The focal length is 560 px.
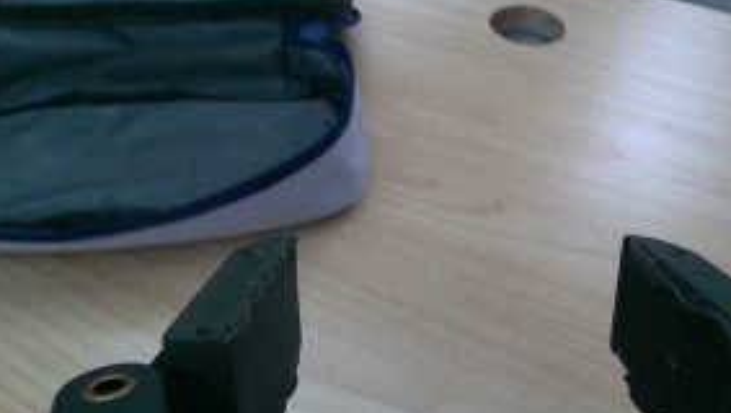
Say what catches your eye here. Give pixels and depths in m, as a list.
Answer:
- case [102,148]: 0.276 m

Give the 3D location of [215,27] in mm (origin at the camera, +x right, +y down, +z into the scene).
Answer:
(-73, -88, 289)

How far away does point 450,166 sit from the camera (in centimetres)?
27.8

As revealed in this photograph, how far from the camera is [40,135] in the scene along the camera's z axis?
28.3cm

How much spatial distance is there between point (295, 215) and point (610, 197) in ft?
0.488

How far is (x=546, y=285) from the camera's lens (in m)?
0.229

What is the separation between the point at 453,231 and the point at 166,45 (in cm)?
17.1

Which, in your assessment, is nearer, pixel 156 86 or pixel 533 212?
pixel 533 212

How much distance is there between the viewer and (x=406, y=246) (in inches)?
9.62

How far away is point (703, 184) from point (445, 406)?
0.178 metres

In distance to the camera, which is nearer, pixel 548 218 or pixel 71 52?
pixel 548 218

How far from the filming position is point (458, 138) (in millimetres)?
292

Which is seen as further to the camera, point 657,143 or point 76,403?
point 657,143

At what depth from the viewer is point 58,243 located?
0.760ft

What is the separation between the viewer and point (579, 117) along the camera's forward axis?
303 millimetres

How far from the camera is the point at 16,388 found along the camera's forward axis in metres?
0.206

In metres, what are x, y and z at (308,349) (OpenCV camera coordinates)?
(-0.021, 0.054, 0.212)

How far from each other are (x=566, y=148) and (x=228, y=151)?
0.169 meters
